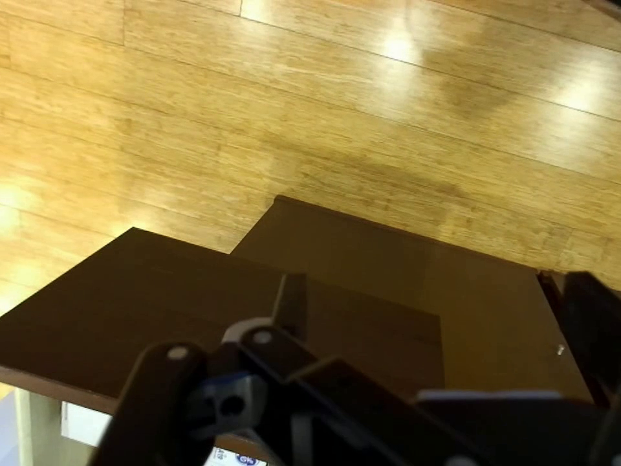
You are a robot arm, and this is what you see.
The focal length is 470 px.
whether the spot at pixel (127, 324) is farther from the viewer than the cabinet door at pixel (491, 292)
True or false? False
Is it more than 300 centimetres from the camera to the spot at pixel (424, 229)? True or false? False
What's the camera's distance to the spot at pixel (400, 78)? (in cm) 110.2 centimetres
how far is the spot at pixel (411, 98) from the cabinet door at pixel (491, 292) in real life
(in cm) 48.7 centimetres
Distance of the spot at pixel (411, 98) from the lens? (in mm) 1114 millimetres
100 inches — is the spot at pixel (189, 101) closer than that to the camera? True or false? True
